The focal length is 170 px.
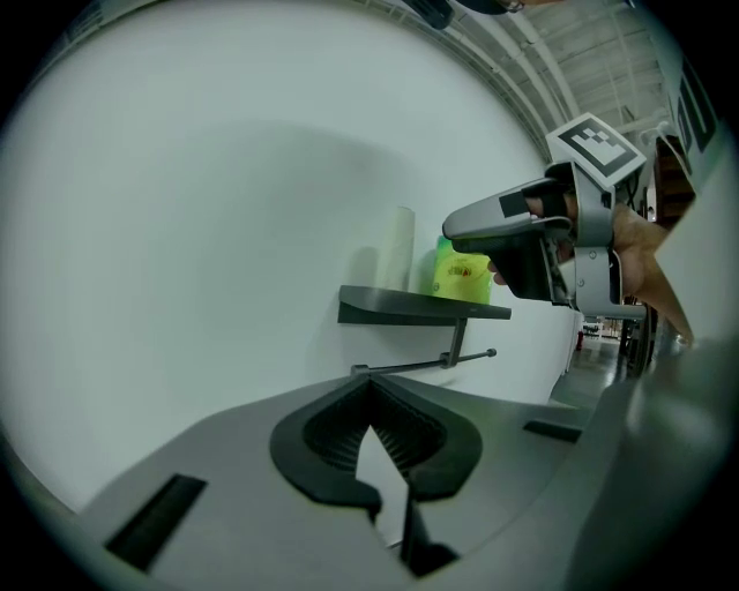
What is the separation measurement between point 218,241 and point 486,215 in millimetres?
275

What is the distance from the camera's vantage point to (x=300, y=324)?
0.677 ft

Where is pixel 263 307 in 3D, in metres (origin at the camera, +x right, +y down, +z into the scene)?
(-0.125, 0.016, 0.188)

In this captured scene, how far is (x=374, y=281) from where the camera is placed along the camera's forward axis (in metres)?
0.247

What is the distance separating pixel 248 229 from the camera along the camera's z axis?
0.579 feet

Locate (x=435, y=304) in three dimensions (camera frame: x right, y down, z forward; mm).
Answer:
(66, 10, 167)

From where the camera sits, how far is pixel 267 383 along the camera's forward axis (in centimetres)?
18.9

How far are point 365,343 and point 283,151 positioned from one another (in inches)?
11.58

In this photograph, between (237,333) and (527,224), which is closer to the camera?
(527,224)

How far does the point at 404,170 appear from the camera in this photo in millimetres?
265

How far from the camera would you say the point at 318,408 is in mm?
66

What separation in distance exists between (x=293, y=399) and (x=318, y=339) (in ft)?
0.487

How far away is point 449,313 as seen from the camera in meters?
0.179

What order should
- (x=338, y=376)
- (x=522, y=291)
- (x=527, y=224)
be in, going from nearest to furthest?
(x=527, y=224)
(x=522, y=291)
(x=338, y=376)

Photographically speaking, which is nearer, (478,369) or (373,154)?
(373,154)

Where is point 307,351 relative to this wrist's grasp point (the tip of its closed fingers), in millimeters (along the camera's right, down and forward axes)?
(-88, 20, 101)

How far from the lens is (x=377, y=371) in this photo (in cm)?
17.0

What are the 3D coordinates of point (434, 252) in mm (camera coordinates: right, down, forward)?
(116, -75, 295)

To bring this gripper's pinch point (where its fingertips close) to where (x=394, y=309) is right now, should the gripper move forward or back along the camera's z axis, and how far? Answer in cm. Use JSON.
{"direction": "forward", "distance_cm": 3.8}

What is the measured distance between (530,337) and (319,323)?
792 millimetres

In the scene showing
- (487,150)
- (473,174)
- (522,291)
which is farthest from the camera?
(487,150)

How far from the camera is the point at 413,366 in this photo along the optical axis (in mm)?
195

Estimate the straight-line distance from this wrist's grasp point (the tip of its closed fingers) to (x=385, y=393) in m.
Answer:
0.022

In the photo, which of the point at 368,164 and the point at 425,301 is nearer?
the point at 425,301

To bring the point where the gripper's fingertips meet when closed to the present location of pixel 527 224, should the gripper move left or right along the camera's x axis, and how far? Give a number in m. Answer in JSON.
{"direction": "right", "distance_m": 0.110}

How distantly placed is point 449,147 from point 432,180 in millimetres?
150

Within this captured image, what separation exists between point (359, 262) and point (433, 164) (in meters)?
0.270
